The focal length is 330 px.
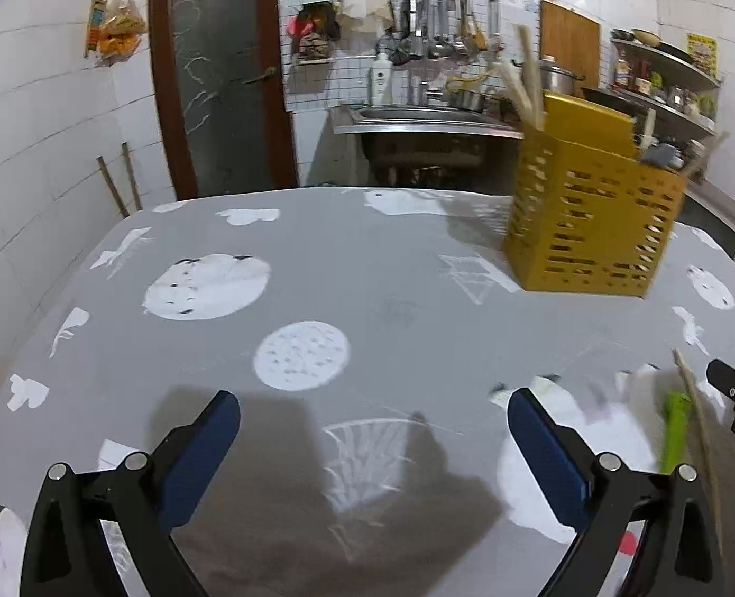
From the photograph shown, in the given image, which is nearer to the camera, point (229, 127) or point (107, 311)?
point (107, 311)

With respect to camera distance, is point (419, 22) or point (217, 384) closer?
point (217, 384)

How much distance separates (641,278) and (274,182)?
4.996ft

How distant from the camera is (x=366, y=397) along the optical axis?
0.18m

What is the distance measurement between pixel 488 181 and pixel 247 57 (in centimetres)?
115.4

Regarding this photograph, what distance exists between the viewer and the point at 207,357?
0.20 m

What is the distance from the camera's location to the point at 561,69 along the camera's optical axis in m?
0.86

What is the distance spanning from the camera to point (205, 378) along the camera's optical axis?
186 mm

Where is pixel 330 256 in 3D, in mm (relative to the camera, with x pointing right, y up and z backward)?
(-33, 37, -288)

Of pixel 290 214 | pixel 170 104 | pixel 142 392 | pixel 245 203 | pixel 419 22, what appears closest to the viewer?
pixel 142 392

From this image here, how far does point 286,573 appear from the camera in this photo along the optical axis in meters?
0.10

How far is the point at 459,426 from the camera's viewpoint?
0.533ft

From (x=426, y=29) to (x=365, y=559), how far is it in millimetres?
1531

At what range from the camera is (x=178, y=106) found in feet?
3.71

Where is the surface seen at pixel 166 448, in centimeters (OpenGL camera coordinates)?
(-5.4, -4.0, -6.8)

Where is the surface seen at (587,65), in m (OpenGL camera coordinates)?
(1.163, 1.248, -1.100)

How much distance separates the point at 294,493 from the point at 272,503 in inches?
0.49

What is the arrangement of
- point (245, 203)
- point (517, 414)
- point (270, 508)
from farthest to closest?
point (245, 203) → point (270, 508) → point (517, 414)

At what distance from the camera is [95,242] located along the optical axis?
1.01m

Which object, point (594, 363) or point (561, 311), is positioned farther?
point (561, 311)

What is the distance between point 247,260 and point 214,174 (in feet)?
4.61

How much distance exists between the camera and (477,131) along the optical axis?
851 millimetres

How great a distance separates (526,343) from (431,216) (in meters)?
0.18
